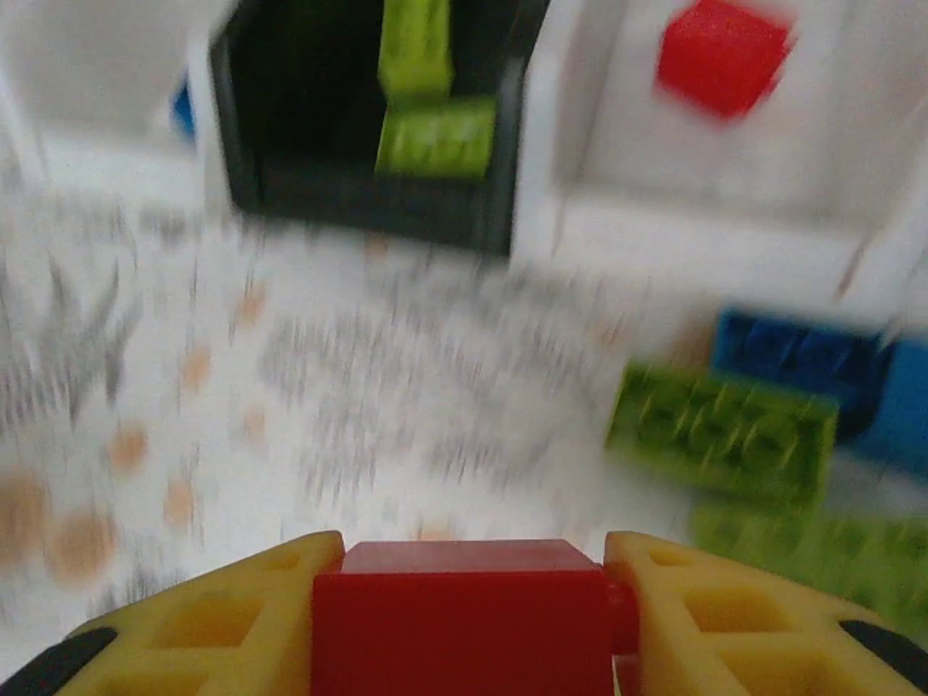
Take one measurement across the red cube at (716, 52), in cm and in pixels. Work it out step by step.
True span ~ 4.9 cm
Opposite edges: (664, 29), (776, 79)
Apparent span = sqrt((776 - 664)**2 + (79 - 29)**2) = 123 px
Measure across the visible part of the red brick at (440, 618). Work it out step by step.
True span ~ 3.8 cm
Opposite edges: (313, 618), (609, 618)
Apparent span = 609 - 313 = 296 px
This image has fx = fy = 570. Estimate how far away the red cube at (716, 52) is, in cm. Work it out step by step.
Depth = focal length * true span / apparent span = 570 * 4.9 / 123 = 22.7 cm
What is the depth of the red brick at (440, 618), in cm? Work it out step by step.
Depth = focal length * true span / apparent span = 570 * 3.8 / 296 = 7.3 cm
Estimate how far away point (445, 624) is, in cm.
7.1
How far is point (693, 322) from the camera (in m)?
0.21
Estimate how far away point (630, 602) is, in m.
0.08
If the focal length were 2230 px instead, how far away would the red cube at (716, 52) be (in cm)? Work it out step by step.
Depth = focal length * true span / apparent span = 2230 * 4.9 / 123 = 88.8 cm
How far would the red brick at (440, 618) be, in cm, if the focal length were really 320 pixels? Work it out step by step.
Depth = focal length * true span / apparent span = 320 * 3.8 / 296 = 4.1 cm
